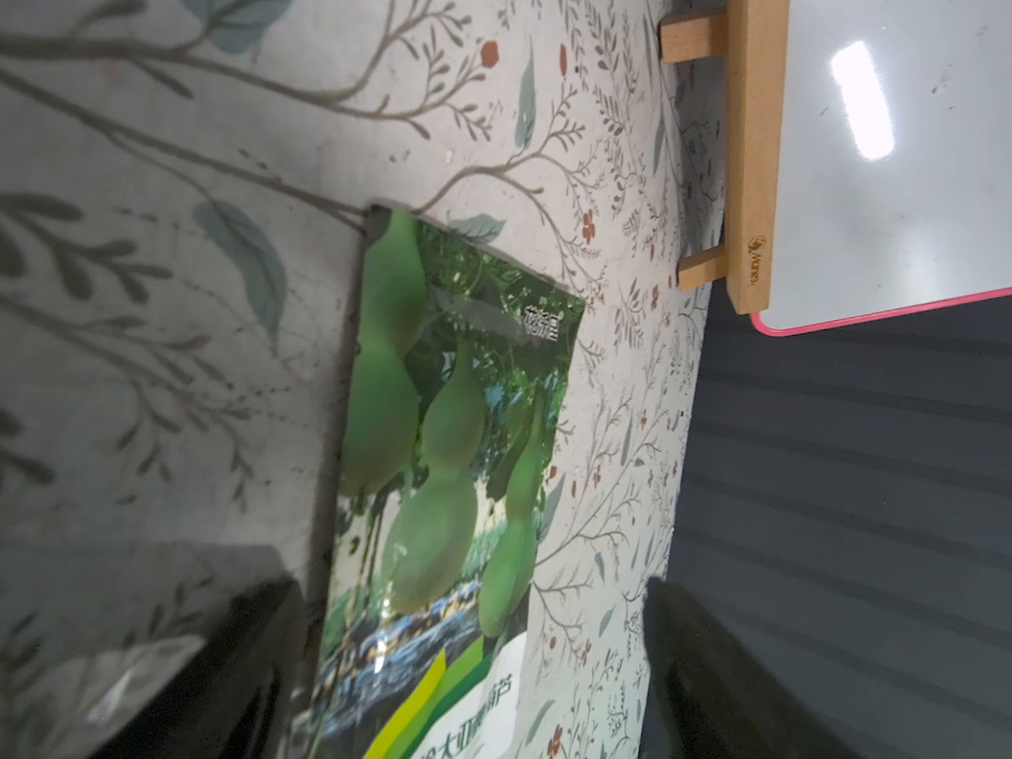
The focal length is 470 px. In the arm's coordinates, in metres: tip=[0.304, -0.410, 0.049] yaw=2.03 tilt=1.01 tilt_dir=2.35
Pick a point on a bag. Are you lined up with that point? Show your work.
Bag: at (450, 431)
Where the gripper would land if lowered vertically: (360, 552)
Offset right in the picture ≈ 0.033 m
Offset up in the picture ≈ 0.018 m
Picture right, in the arm's axes = (cos(yaw), sin(yaw)) = (cos(2.03), sin(2.03)) = (-0.443, 0.896)
Picture up, in the arm's axes = (-sin(yaw), cos(yaw)) = (-0.896, -0.443)
Move = offset right × picture right + offset up × picture up = 0.033 × (-0.443, 0.896) + 0.018 × (-0.896, -0.443) = (-0.031, 0.022) m
New position = tip + move = (0.304, -0.410) + (-0.031, 0.022) = (0.273, -0.388) m
Length of the move = √((-0.031)² + 0.022²) = 0.038 m
Lined up (within 0.02 m)? 0.038 ≥ 0.02, so no
